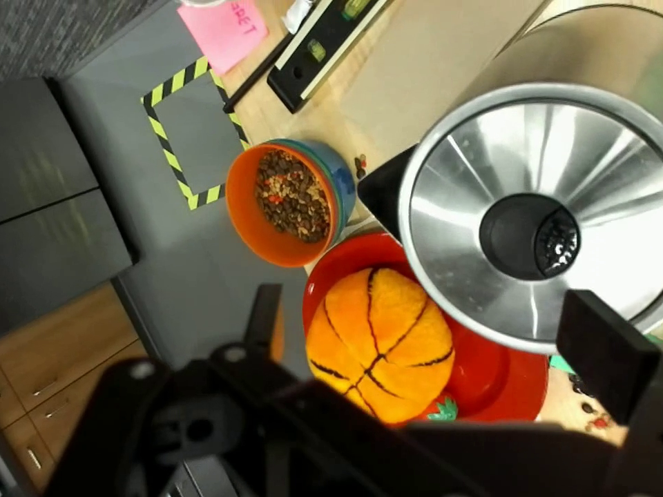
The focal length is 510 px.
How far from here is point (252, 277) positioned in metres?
2.103

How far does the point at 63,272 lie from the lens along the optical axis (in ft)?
6.798

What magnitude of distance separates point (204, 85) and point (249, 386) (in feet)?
6.108

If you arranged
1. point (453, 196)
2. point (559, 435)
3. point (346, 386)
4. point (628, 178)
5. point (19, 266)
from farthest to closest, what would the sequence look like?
1. point (19, 266)
2. point (346, 386)
3. point (453, 196)
4. point (628, 178)
5. point (559, 435)

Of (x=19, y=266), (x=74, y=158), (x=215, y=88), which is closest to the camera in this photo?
(x=215, y=88)

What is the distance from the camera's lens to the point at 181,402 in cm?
10.7

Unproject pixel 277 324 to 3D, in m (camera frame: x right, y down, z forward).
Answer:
(-0.014, 0.019, 0.130)

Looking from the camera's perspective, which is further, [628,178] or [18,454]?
[18,454]

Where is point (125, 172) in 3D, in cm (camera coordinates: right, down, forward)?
(-91.0, -33.4, 223.4)

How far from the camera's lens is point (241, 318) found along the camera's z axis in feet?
7.379

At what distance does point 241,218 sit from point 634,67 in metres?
0.369

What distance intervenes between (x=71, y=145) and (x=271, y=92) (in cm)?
195.1

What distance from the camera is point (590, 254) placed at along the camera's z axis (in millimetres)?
195

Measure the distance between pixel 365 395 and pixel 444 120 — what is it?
312 mm

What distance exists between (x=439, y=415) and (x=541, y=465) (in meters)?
0.453

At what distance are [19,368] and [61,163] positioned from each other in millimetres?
842

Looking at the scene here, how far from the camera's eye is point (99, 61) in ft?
6.661

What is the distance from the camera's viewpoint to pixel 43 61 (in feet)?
7.188

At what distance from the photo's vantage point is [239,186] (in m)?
0.499

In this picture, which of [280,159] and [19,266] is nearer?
[280,159]

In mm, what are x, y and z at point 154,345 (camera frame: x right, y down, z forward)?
(-937, 514, 2678)

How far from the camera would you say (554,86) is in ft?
0.593

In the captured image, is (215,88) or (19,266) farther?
(19,266)
